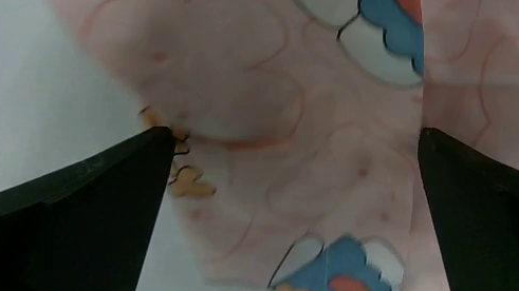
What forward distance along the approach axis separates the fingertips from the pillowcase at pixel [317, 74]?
1.1 cm
